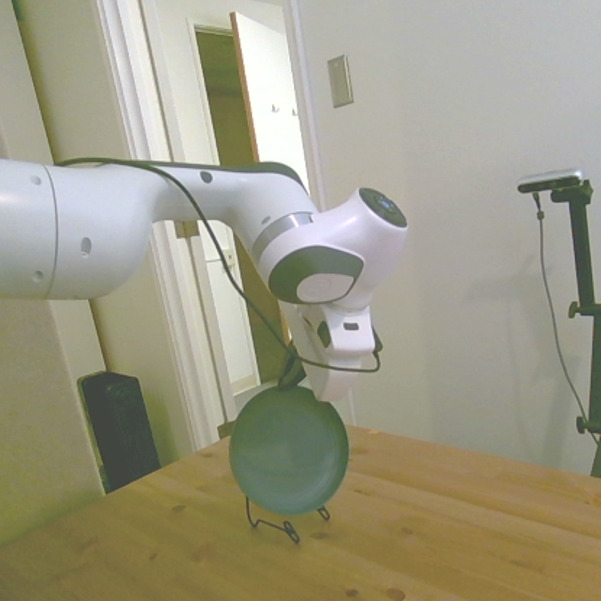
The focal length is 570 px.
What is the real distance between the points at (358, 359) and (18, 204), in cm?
41.5
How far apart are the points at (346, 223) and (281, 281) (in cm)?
9.5
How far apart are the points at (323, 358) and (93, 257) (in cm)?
34.3
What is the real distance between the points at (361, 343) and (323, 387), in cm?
7.6
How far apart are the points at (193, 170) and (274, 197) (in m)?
0.088
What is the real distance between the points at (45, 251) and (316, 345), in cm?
38.0
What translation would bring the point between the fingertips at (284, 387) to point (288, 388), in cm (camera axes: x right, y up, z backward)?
0.8, -0.1, 1.0
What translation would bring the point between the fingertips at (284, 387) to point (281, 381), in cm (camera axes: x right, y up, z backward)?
-0.2, 1.0, 1.5
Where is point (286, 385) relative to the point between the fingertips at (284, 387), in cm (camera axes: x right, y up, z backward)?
0.5, 0.4, 2.2
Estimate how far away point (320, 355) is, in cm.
74.5
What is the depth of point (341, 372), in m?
0.716
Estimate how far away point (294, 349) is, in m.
0.818
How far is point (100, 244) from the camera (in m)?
0.448
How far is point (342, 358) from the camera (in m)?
0.714
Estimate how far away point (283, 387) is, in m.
0.850
